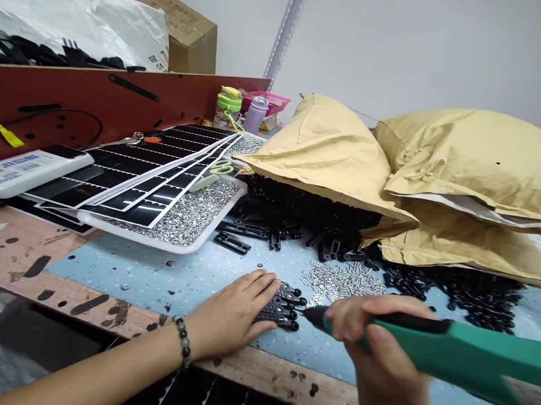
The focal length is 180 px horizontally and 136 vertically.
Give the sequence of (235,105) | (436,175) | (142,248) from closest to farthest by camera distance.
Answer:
(142,248), (436,175), (235,105)

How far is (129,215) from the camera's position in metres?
0.28

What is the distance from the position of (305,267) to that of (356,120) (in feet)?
1.81

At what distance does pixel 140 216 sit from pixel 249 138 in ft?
1.59

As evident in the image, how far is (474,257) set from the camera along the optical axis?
439mm

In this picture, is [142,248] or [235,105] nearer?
[142,248]

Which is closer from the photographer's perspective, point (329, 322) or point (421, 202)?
point (329, 322)

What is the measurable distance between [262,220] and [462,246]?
508 millimetres

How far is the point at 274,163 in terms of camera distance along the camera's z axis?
13.26 inches

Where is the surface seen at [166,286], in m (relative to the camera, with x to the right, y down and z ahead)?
(-0.158, 0.170, 0.268)

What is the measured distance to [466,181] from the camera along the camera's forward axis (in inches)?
15.92

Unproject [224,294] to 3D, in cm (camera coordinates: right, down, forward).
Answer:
(-6.8, 18.1, 26.2)

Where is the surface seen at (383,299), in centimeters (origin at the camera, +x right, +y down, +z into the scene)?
(8.9, 10.2, 14.0)

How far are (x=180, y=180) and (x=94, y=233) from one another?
0.18m

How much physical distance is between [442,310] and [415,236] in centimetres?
22.9

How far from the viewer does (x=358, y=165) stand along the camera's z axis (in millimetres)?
405

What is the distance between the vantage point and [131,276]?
0.862 ft

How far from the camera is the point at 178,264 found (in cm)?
29.6

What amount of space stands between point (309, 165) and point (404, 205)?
38.4cm

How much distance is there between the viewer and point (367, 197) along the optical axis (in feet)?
1.17

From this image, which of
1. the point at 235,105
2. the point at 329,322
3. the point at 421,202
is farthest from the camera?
the point at 235,105

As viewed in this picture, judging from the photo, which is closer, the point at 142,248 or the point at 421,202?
the point at 142,248

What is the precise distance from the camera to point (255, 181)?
1.382ft
